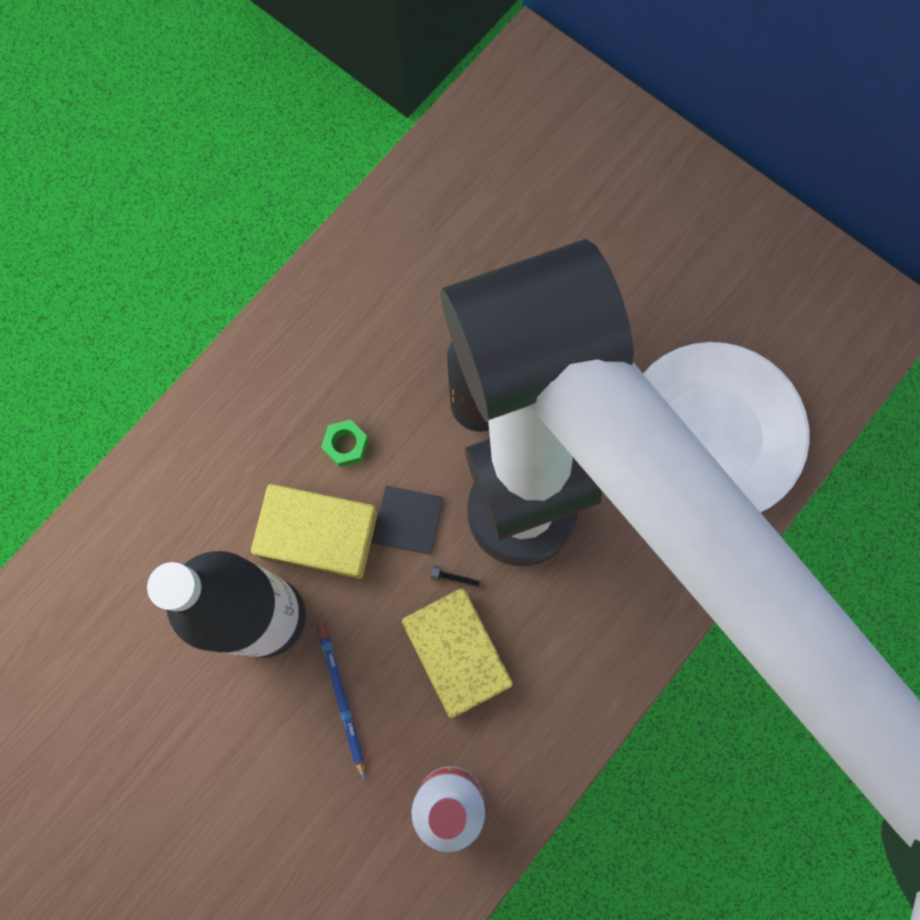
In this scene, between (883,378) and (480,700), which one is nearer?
(480,700)

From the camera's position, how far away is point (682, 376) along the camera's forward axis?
96.4cm

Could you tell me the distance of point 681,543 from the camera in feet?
1.774

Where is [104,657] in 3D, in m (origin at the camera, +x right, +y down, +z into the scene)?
(-0.333, 0.185, 0.920)

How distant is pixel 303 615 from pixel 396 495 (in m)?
0.144

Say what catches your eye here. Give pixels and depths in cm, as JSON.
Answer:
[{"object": "tile", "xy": [408, 520], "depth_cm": 94.0}, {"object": "sponge", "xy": [456, 652], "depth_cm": 88.2}]

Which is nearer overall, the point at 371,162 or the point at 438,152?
the point at 438,152

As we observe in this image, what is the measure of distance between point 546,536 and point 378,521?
0.162 meters

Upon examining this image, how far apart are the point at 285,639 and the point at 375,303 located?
0.350m

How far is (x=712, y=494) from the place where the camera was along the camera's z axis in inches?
21.09

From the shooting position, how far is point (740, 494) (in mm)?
550

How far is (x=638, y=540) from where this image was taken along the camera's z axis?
939 mm

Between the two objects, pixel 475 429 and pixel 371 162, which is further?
pixel 371 162

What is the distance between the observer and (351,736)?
892mm

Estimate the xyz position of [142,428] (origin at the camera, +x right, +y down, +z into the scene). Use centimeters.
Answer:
(-31.4, -3.1, 96.9)

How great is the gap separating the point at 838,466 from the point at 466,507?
37.77 inches

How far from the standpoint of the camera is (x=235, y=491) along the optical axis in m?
0.953

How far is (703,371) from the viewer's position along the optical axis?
37.98 inches
